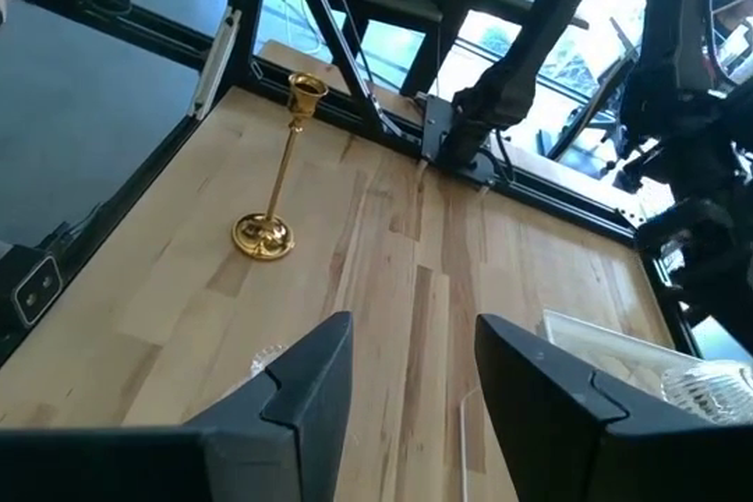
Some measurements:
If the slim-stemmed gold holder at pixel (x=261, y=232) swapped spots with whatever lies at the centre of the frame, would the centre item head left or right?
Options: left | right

left

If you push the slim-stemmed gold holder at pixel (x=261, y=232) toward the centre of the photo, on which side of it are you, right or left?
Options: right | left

left

